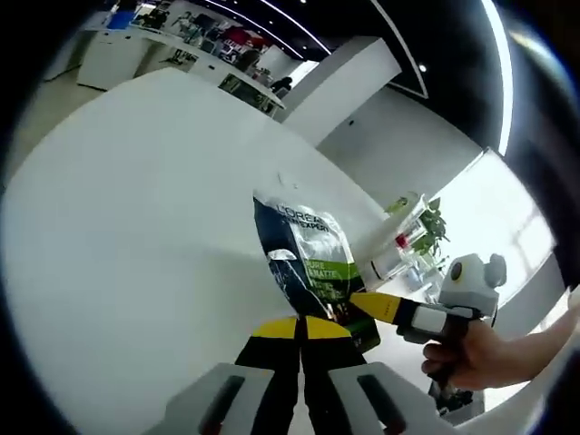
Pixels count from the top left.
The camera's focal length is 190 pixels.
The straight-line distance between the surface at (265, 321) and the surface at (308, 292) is 0.07 m.
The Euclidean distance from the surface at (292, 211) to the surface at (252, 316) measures 0.11 m.
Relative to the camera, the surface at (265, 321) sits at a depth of 0.16 m.
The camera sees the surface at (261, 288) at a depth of 0.19 m.
